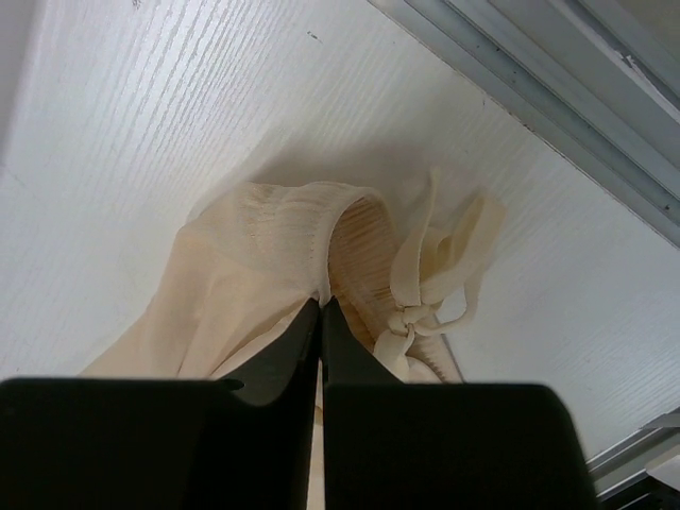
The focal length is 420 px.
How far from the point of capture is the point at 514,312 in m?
0.237

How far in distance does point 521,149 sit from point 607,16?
65 mm

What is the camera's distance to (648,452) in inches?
12.16

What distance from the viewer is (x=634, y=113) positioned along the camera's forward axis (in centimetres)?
20.0

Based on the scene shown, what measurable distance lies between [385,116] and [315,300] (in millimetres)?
91

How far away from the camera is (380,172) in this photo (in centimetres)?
19.6

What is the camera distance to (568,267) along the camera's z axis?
0.221 meters

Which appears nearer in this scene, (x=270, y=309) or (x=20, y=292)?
(x=270, y=309)

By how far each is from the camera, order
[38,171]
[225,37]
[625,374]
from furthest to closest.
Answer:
1. [625,374]
2. [38,171]
3. [225,37]

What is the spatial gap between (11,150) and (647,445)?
44.3cm

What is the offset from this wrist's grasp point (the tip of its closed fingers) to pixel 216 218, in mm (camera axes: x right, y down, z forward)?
(-50, -36, 41)

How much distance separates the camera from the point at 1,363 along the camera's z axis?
10.18 inches

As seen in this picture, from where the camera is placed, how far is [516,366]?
0.257 meters

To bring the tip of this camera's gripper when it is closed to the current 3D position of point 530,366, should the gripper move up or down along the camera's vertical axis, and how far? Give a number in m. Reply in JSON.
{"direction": "down", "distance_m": 0.048}

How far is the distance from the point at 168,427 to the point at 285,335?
7.6 centimetres

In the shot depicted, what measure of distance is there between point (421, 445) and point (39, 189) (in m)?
0.234

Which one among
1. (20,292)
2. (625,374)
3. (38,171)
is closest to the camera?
(38,171)

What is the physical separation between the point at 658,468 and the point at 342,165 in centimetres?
32.1

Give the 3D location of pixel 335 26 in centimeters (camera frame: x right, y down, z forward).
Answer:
(-0.2, -9.5, 16.6)

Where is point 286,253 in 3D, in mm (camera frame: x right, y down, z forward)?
(-21, -3, 160)

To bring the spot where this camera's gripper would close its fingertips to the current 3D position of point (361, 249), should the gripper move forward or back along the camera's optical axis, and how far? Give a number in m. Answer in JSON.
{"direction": "forward", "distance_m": 0.037}

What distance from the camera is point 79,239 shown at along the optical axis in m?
0.215

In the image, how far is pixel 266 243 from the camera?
169 millimetres

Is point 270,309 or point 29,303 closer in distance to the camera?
point 270,309

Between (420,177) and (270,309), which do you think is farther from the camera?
(420,177)

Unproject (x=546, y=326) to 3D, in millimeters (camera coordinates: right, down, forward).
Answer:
(120, 38, 242)

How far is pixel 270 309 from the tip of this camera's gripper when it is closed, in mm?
35
